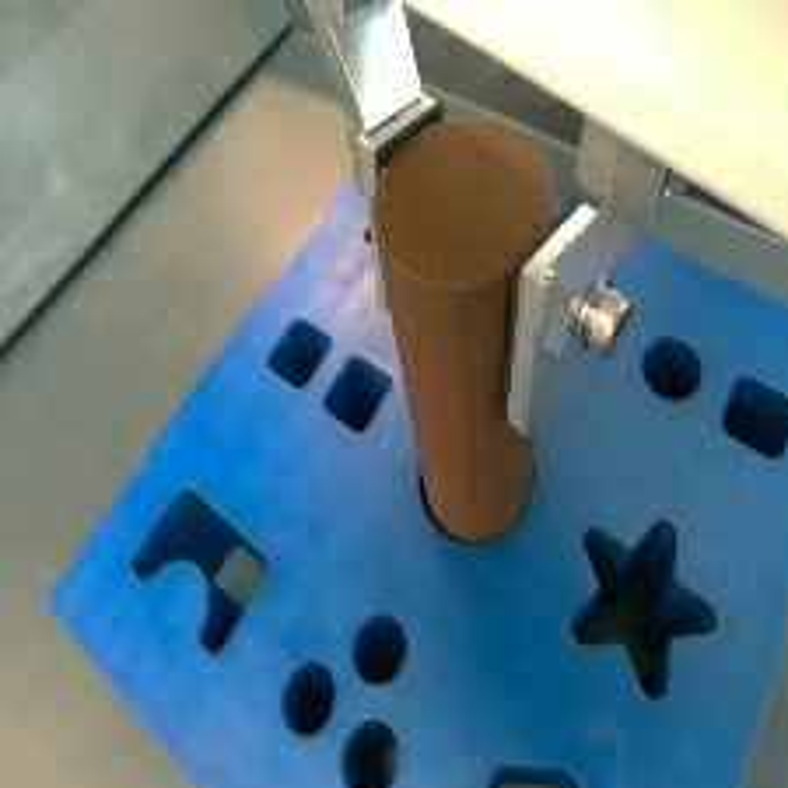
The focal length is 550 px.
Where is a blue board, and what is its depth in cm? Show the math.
Position in the image: (274, 597)
Opposite edges: (137, 472), (777, 654)
Apparent size = sqrt((777 - 137)^2 + (654 - 472)^2) = 665 px
True size ≈ 23.8 cm
Distance from the camera = focal length * true size / apparent size = 550 * 23.8 / 665 = 19.7 cm
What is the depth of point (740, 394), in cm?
21.2
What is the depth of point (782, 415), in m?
0.204
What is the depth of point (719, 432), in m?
0.199
